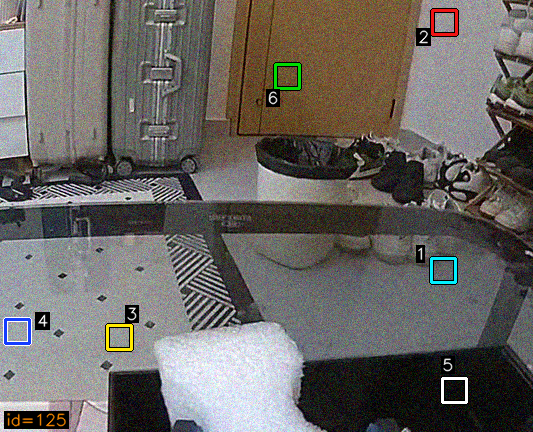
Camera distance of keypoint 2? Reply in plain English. Seen from the camera, keypoint 2 lies at a depth of 2265 millimetres.
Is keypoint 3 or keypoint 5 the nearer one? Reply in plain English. Depth-wise, of keypoint 3 and keypoint 5, the nearer is keypoint 5.
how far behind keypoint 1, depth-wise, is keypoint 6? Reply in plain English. From the viewpoint, keypoint 6 is farther than keypoint 1 by approximately 1911 millimetres.
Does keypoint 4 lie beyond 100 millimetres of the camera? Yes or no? yes
